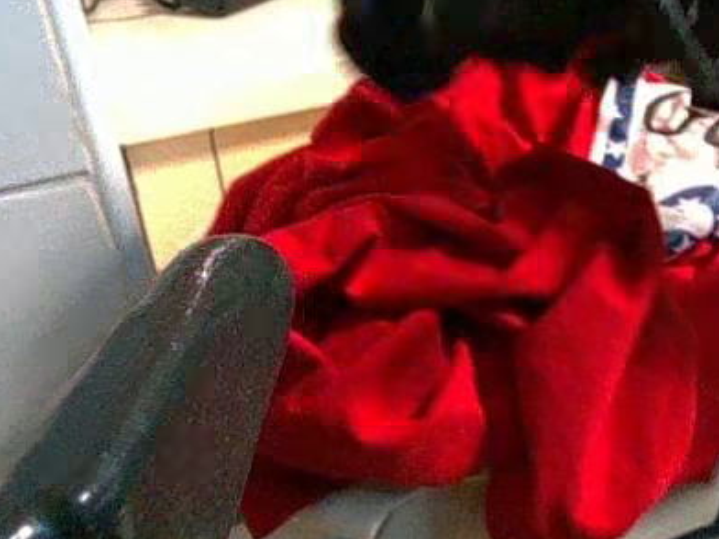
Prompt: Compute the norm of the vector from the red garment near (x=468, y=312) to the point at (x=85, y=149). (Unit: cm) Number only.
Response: 15.8

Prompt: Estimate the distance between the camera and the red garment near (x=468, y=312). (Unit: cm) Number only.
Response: 23.8

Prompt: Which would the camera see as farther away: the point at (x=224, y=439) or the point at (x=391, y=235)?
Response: point at (x=391, y=235)

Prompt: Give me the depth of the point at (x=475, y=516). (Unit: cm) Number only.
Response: 24.8

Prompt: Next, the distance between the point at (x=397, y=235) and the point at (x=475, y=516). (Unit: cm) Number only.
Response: 9.7

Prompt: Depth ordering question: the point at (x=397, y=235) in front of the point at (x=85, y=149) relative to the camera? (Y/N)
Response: Y

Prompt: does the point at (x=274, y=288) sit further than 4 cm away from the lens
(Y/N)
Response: Y

